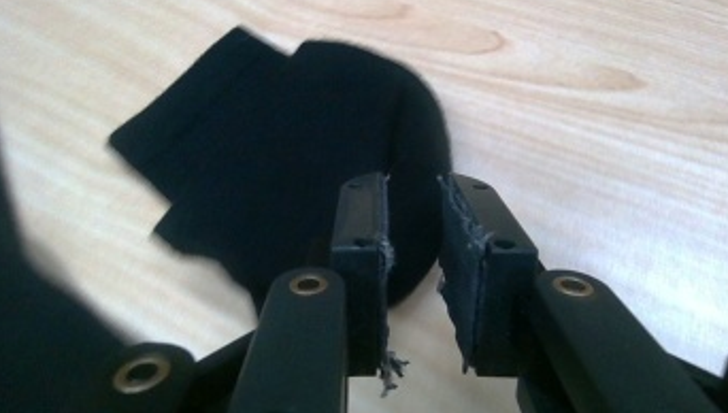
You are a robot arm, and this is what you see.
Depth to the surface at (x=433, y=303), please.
139 mm.
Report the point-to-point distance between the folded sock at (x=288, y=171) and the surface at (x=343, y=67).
47 mm.
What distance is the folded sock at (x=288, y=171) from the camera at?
167 mm.
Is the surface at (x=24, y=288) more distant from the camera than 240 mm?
No.
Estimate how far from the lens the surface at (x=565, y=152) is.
156 mm.
